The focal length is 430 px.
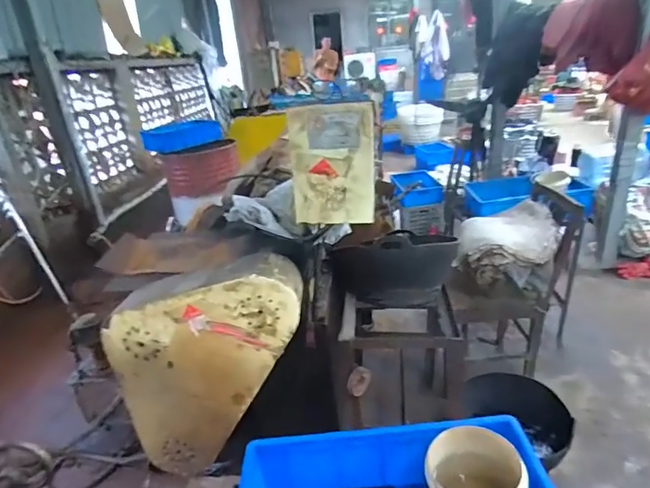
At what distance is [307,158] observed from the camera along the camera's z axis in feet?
3.439

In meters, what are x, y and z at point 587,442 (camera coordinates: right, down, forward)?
(1.031, 0.781, 1.683)

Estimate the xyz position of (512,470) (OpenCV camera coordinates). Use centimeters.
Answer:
(32.6, 39.4, 74.5)

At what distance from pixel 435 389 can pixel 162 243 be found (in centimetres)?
130.2

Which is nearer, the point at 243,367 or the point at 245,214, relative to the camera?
the point at 243,367

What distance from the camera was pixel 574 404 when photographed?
1810 mm

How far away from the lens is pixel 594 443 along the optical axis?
1658mm

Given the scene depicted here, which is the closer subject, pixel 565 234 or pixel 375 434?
pixel 375 434

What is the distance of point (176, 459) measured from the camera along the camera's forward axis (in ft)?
4.784

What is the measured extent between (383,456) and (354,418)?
0.608 meters

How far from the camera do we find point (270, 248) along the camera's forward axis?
135.4cm

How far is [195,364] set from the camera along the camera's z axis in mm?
1308

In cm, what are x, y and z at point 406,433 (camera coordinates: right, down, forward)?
(16.4, 38.3, 86.3)

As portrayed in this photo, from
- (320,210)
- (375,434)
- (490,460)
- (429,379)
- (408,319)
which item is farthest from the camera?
(408,319)

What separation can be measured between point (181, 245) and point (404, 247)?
2.702 feet

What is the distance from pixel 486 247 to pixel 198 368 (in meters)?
1.140

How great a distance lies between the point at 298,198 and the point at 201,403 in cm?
75.7

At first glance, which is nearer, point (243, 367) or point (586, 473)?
point (243, 367)

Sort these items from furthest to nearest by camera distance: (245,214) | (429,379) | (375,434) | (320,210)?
(429,379) > (245,214) > (320,210) > (375,434)

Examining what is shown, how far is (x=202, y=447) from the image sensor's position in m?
1.454

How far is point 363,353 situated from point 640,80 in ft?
6.634

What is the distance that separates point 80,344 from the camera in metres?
1.899

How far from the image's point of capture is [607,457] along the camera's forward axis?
63.66 inches
